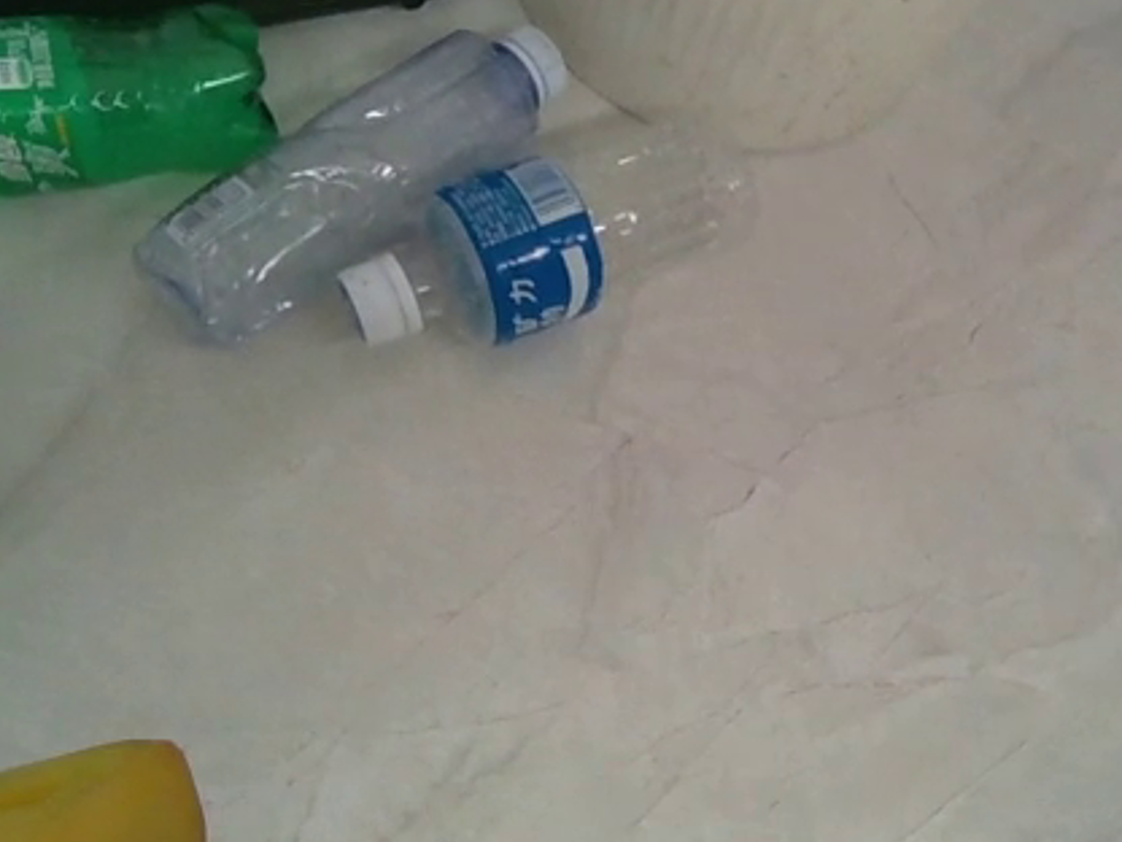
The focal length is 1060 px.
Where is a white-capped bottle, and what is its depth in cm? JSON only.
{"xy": [529, 249], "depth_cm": 38.0}
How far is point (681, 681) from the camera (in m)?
0.399
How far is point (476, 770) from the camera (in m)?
0.368
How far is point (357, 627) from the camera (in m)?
0.375
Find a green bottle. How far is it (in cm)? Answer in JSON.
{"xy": [60, 101], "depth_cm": 36.0}
